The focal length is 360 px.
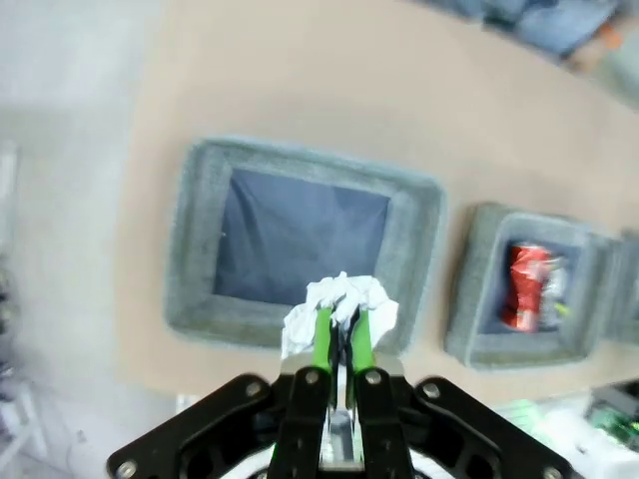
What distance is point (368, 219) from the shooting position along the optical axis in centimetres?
45.6

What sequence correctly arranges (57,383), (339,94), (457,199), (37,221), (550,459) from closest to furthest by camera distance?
(550,459), (339,94), (457,199), (37,221), (57,383)

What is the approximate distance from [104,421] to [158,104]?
62.92 inches

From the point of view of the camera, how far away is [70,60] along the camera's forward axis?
3.603ft

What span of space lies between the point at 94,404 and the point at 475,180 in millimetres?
1733

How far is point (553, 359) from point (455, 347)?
19.6 centimetres

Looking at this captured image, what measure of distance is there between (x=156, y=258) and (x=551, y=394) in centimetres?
72.4

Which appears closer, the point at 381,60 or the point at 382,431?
the point at 382,431

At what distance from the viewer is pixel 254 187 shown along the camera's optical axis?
16.90 inches

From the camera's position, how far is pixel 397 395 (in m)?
0.105

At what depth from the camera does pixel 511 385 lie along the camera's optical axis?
21.32 inches

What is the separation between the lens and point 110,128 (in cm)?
117.2

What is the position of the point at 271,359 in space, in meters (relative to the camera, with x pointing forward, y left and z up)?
(0.472, 0.072, -0.156)

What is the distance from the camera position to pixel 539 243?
0.498m

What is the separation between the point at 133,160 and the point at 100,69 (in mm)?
1131

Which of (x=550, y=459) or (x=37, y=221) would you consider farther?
(x=37, y=221)

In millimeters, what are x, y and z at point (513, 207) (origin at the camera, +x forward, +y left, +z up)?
(487, -281, 56)

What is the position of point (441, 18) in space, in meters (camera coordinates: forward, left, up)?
(0.433, -0.170, 0.326)

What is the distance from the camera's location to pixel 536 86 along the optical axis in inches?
18.37

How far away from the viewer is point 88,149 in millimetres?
1170

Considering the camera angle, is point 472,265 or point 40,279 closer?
point 472,265

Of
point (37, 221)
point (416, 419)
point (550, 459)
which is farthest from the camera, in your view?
point (37, 221)

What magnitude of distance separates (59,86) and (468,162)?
154.0 cm
